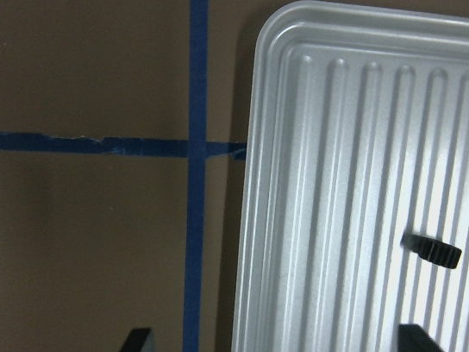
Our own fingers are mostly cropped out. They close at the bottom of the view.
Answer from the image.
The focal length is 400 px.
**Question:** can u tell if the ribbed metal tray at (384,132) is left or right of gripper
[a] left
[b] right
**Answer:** b

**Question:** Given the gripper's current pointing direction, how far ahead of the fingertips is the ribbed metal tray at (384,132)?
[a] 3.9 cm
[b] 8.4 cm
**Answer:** b

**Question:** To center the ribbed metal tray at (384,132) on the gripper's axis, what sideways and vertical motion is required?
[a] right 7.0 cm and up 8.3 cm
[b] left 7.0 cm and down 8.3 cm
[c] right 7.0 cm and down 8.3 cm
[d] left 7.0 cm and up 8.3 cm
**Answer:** a

